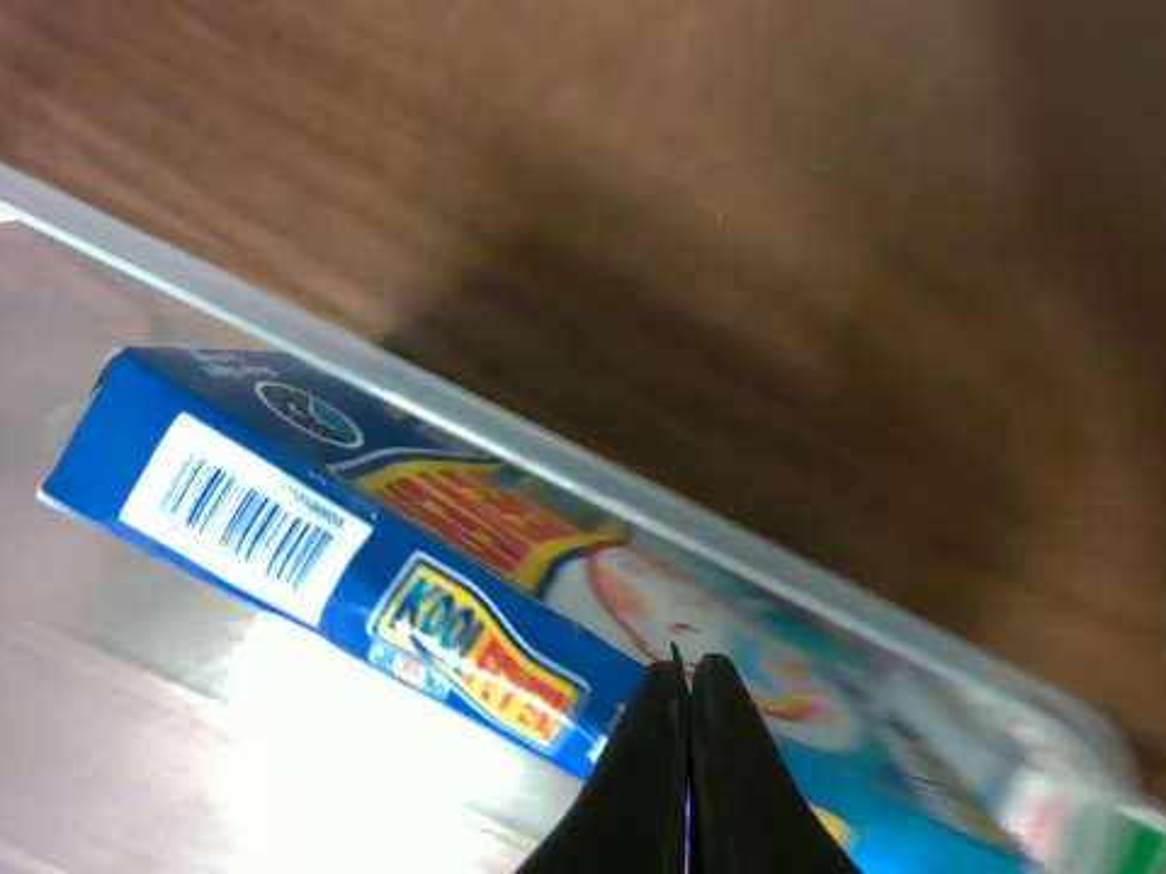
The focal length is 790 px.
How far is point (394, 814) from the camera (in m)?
0.231
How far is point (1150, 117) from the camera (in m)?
0.234
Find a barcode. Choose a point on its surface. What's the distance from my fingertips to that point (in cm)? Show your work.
Where the fingertips would meet: at (686, 723), depth ≈ 9.5 cm
Barcode: at (217, 501), depth ≈ 12.5 cm
Ahead = object depth - fingertip depth = 12.5 - 9.5 = 3.0 cm
Right of the fingertips ≈ -7.5 cm
Down from the fingertips ≈ -2.4 cm
Total distance = √(ahead² + right² + down²) = √(3.0² + (-7.5)² + (-2.4)²) = 8.4 cm
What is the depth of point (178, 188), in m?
0.217
